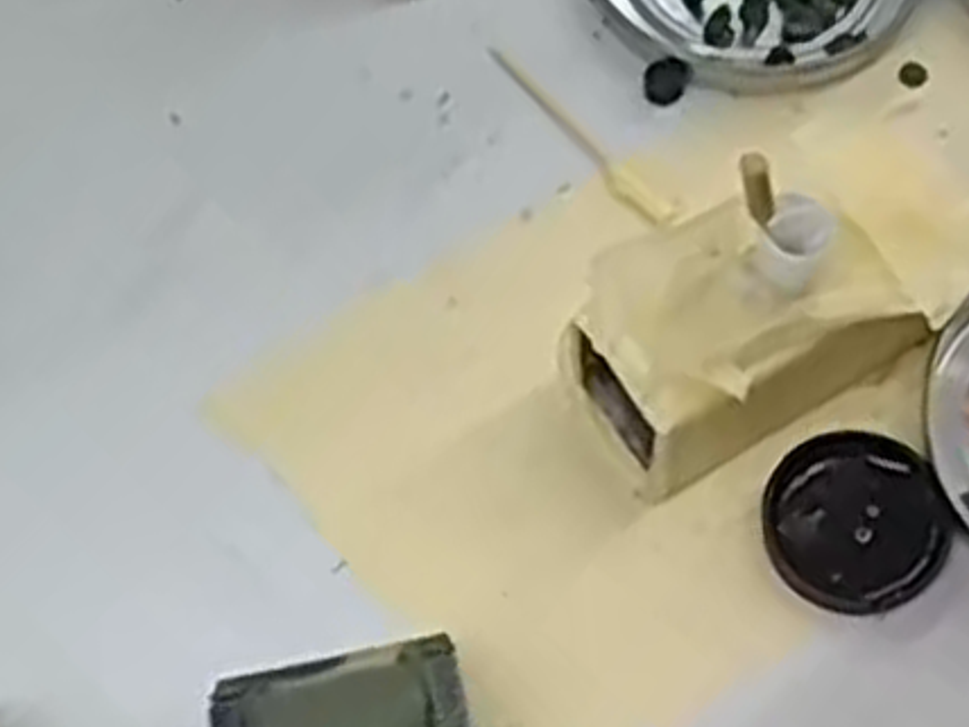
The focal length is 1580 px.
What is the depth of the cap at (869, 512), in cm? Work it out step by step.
Edges: (760, 521), (953, 521)
Real span ~ 3.7 cm
Span in the image = 953 - 760 = 193 px
Distance from the camera = focal length * real span / span in the image = 1580 * 3.7 / 193 = 30.3 cm
